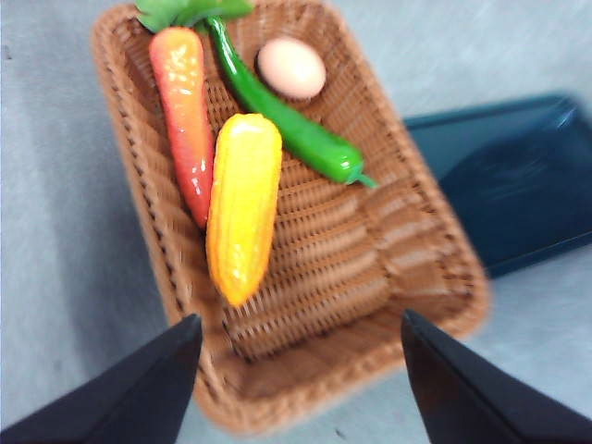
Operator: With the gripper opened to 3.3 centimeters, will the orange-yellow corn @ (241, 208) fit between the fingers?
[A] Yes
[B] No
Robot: [B]
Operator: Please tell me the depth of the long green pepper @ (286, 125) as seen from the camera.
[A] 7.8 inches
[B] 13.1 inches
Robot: [B]
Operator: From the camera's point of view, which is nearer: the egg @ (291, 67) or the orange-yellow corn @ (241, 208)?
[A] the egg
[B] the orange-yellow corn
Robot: [B]
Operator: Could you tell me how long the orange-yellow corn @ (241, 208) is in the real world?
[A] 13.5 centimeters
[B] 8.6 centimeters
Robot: [A]
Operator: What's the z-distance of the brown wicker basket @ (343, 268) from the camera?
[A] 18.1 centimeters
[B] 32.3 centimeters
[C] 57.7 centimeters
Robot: [B]
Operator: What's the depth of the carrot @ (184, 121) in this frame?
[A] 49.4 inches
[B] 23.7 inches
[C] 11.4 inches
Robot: [C]
